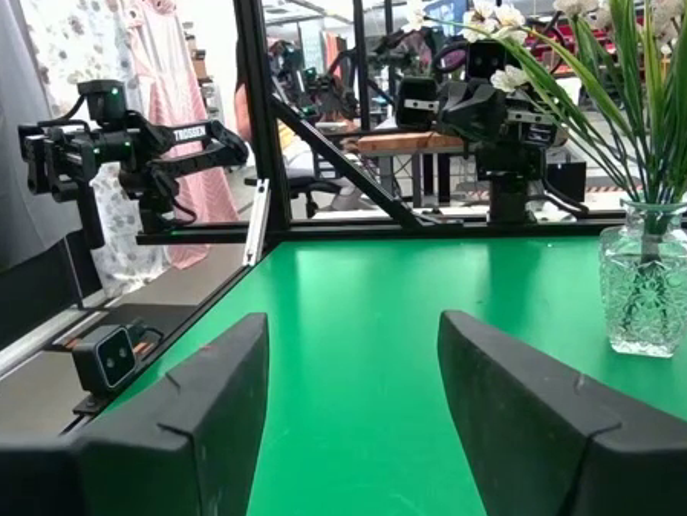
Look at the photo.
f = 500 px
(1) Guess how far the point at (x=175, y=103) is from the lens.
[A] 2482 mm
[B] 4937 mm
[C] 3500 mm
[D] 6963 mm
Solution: C
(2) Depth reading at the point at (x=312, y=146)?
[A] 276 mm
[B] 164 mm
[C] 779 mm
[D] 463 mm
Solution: C
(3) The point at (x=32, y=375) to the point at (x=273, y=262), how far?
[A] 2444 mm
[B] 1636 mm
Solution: A
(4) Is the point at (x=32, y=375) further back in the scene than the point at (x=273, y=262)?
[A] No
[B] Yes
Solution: B
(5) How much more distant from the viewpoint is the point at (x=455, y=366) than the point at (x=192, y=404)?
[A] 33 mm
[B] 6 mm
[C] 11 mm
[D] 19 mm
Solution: A
